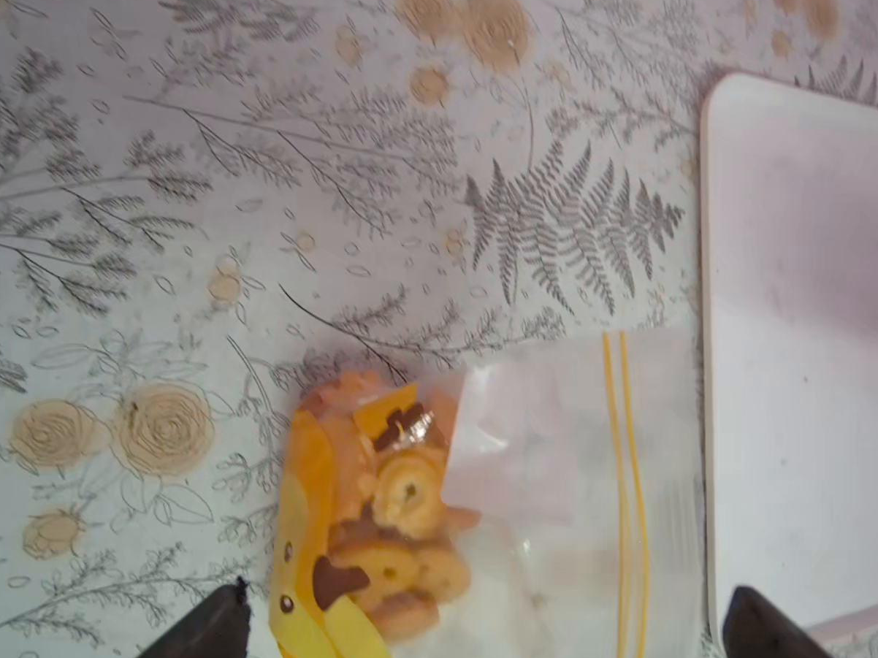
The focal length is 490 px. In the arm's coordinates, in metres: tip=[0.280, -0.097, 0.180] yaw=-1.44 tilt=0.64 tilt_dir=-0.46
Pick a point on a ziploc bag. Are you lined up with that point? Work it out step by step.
Ziploc bag: pixel (486, 582)
Going straight down, the gripper lands at: (384, 472)
Offset right in the picture ≈ 0.065 m
Offset up in the picture ≈ -0.074 m
Picture right, in the arm's axes = (cos(yaw), sin(yaw)) = (cos(-1.44), sin(-1.44)) = (0.130, -0.991)
Picture up, in the arm's axes = (-sin(yaw), cos(yaw)) = (0.991, 0.130)
Move = offset right * picture right + offset up * picture up = 0.065 * (0.130, -0.991) + (-0.074) * (0.991, 0.130) = (-0.065, -0.074) m
Goal = tip + move = (0.280, -0.097) + (-0.065, -0.074) = (0.215, -0.171) m
Distance to move = sqrt((-0.065)^2 + (-0.074)^2) = 0.098 m
Lined up (within 0.02 m)? 0.098 >= 0.02, so no
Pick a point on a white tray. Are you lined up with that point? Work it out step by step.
White tray: pixel (826, 253)
Going straight down, the gripper lands at: (384, 472)
Offset right in the picture ≈ 0.345 m
Offset up in the picture ≈ 0.115 m
Picture right, in the arm's axes = (cos(yaw), sin(yaw)) = (cos(-1.44), sin(-1.44)) = (0.130, -0.991)
Picture up, in the arm's axes = (-sin(yaw), cos(yaw)) = (0.991, 0.130)
Move = offset right * picture right + offset up * picture up = 0.345 * (0.130, -0.991) + 0.115 * (0.991, 0.130) = (0.159, -0.327) m
Goal = tip + move = (0.280, -0.097) + (0.159, -0.327) = (0.439, -0.424) m
Distance to move = sqrt(0.159^2 + (-0.327)^2) = 0.364 m
Lined up (within 0.02 m)? 0.364 >= 0.02, so no
